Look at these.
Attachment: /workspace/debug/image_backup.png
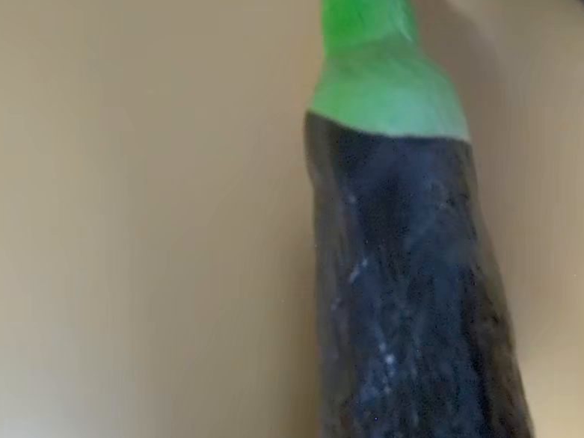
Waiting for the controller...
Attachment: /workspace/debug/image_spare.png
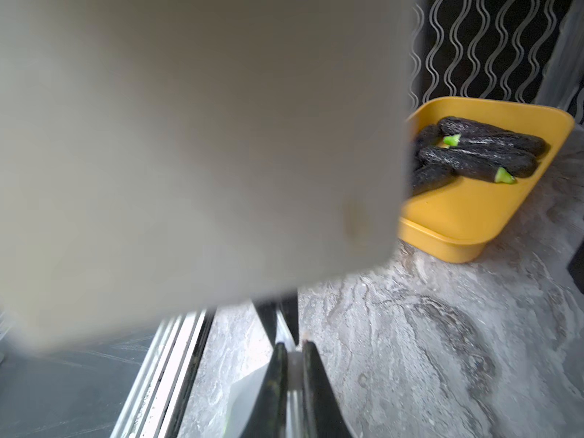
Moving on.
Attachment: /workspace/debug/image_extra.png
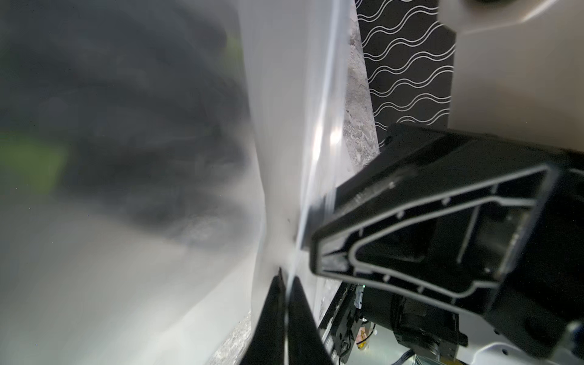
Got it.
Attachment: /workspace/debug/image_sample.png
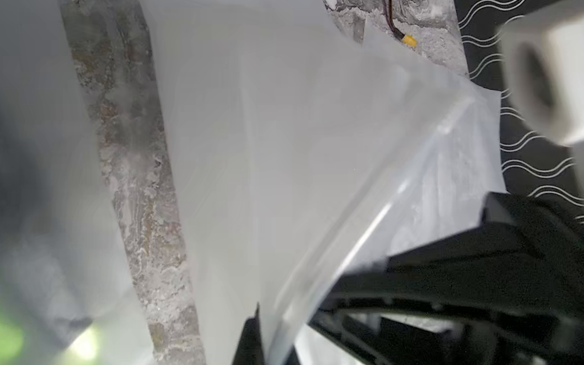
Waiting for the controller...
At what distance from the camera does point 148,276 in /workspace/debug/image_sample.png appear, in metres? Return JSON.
{"value_m": 0.208}

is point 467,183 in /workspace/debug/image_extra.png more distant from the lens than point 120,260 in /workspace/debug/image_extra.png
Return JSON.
{"value": false}

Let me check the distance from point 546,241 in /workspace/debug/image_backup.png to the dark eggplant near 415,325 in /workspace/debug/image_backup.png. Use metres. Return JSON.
{"value_m": 0.055}

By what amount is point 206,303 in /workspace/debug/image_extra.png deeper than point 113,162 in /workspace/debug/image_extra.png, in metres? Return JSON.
{"value_m": 0.044}

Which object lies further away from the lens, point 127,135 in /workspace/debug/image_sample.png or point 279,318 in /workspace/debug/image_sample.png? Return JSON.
{"value": "point 127,135 in /workspace/debug/image_sample.png"}

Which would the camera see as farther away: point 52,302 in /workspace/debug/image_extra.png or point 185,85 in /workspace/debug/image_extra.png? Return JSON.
{"value": "point 185,85 in /workspace/debug/image_extra.png"}

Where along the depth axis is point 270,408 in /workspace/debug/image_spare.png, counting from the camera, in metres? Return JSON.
{"value_m": 0.064}

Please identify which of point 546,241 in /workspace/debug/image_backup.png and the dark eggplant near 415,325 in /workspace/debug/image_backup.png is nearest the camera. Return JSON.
{"value": "dark eggplant near 415,325 in /workspace/debug/image_backup.png"}

